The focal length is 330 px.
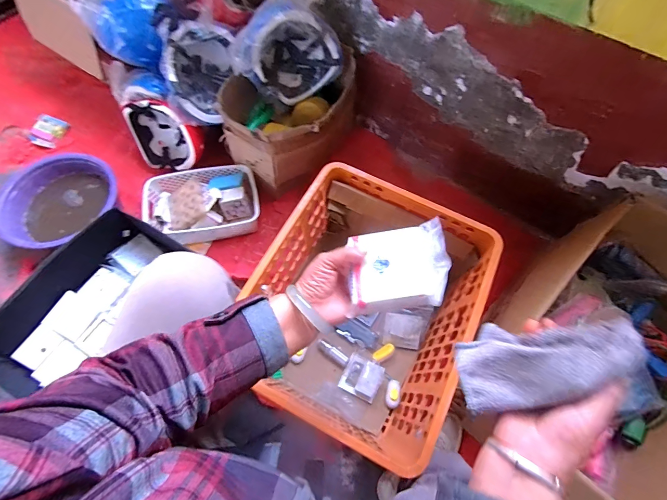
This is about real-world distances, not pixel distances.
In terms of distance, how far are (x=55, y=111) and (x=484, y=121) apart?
1.398 metres

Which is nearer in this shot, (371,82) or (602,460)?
(602,460)

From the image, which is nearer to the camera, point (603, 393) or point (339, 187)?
point (603, 393)

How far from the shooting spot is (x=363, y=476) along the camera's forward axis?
724mm

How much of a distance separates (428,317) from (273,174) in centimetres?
54.5

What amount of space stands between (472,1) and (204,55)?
672 mm

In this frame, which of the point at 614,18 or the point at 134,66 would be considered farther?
the point at 134,66

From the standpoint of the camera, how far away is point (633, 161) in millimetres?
688

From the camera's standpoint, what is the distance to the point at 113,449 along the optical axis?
231mm

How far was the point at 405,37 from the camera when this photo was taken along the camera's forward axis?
77.3cm

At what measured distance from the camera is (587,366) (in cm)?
28.9

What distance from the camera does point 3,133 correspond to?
109.4 centimetres

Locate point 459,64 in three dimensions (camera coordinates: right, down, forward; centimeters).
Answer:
(29.0, -42.6, 74.8)

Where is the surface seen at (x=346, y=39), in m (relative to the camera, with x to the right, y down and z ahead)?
(0.035, -0.578, 0.895)

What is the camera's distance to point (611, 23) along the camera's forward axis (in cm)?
54.6

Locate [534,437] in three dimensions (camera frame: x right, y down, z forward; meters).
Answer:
(0.178, 0.167, 0.289)

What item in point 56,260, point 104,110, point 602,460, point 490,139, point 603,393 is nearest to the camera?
point 603,393

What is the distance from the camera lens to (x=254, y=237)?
94.5cm

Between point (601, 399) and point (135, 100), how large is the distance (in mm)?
1129

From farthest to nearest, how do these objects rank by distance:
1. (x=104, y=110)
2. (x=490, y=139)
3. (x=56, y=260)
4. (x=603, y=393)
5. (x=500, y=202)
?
(x=104, y=110)
(x=500, y=202)
(x=490, y=139)
(x=56, y=260)
(x=603, y=393)

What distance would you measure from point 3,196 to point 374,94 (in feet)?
3.448

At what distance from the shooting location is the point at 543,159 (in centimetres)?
81.1

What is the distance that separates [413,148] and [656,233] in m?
0.630
